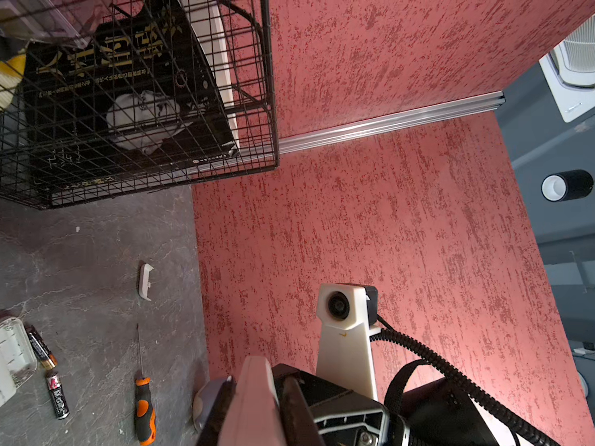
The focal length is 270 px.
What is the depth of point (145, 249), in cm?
48.3
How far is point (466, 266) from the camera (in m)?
0.751
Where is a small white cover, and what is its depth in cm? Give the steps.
Location: (147, 282)
Edge pixels: (144, 298), (147, 263)
Size in the image = √((147 - 144)² + (298 - 263)²) = 35 px
Physical size ≈ 5.5 cm
Distance from the camera = focal length · physical size / size in the image = 270 · 5.5 / 35 = 42.4 cm
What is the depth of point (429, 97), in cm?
74.7
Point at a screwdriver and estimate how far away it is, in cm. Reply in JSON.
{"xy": [143, 401], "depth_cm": 38.3}
